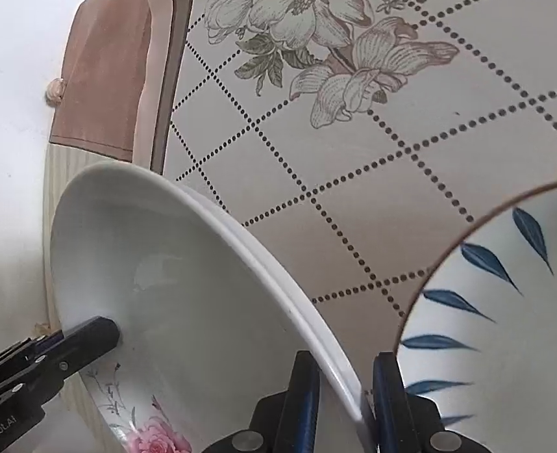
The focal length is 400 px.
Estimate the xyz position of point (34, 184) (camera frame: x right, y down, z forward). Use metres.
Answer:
(-0.416, -0.078, 0.586)

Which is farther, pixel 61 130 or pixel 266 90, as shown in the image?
pixel 61 130

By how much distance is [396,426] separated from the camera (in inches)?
2.80

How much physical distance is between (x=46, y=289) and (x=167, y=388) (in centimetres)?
61.5

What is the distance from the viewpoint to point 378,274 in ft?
0.69

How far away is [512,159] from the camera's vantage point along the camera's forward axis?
0.16 m

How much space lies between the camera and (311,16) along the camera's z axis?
22.8 cm

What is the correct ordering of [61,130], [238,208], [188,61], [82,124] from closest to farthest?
[238,208]
[188,61]
[82,124]
[61,130]

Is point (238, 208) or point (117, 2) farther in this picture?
point (117, 2)

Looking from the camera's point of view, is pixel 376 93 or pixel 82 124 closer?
pixel 376 93

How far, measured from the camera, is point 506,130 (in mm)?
159

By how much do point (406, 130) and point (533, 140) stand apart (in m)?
0.07

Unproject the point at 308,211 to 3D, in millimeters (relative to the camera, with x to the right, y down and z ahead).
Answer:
(18, -9, 240)

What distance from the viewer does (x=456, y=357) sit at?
0.18 meters

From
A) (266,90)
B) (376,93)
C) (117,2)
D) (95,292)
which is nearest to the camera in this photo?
(95,292)

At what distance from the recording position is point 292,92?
0.24 meters

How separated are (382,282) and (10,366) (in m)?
0.24

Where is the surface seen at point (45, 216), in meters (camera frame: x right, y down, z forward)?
(-0.410, -0.026, 0.615)

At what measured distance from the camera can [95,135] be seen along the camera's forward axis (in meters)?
0.45

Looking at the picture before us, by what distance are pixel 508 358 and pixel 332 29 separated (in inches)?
8.18

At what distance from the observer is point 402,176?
0.647ft

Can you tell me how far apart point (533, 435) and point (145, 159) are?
377 millimetres

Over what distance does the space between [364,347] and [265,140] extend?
145 millimetres
